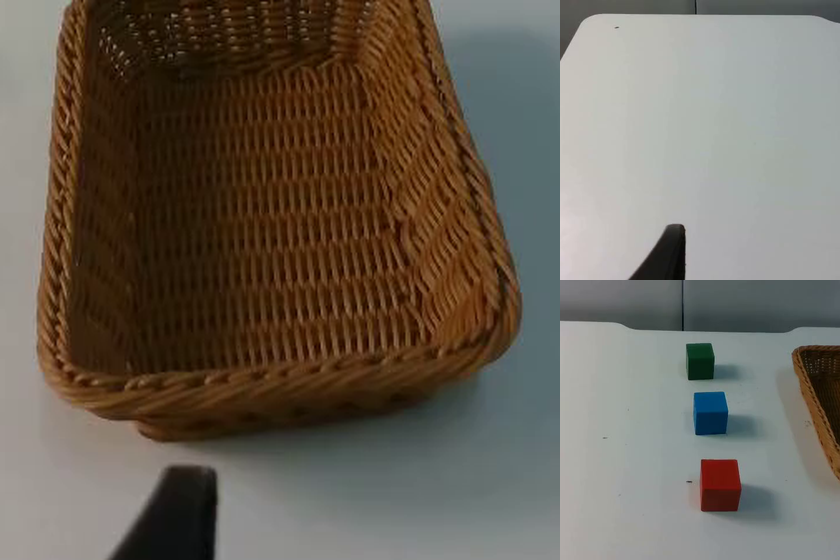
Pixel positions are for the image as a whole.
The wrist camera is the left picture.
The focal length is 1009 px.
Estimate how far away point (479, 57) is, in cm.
61.3
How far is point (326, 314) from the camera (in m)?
0.487
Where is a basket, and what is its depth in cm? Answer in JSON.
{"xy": [274, 381], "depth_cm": 39.5}
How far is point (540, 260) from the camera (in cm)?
50.6
